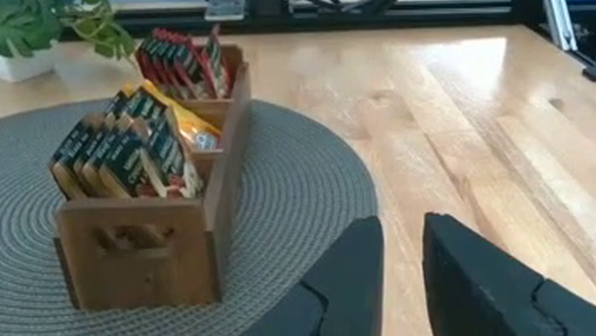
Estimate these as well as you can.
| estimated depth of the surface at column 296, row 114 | 47.9 cm |
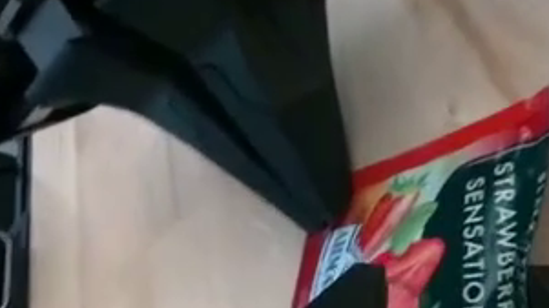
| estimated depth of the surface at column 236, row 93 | 15.5 cm |
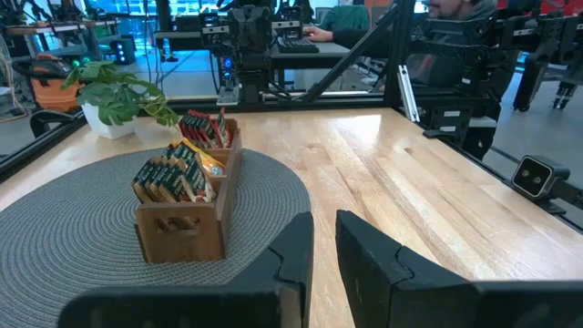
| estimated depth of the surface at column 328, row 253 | 29.7 cm |
